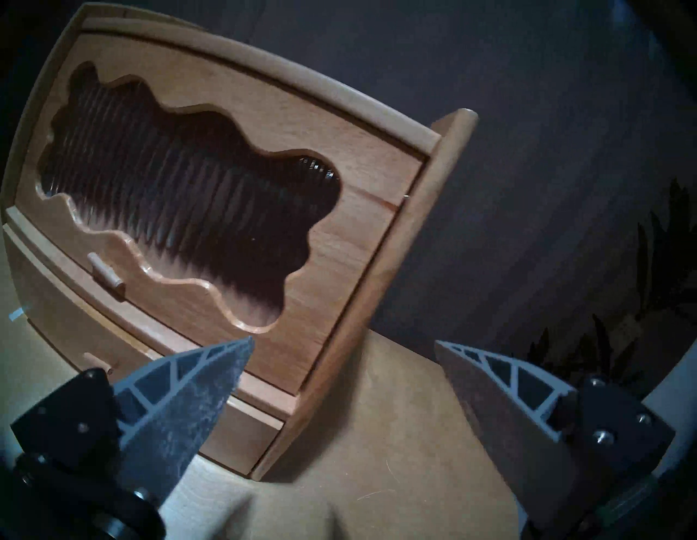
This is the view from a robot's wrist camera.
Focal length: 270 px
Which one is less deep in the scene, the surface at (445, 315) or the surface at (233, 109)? surface at (233, 109)
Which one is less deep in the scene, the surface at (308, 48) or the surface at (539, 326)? surface at (308, 48)
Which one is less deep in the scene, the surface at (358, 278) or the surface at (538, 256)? surface at (358, 278)
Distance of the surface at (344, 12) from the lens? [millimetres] 731
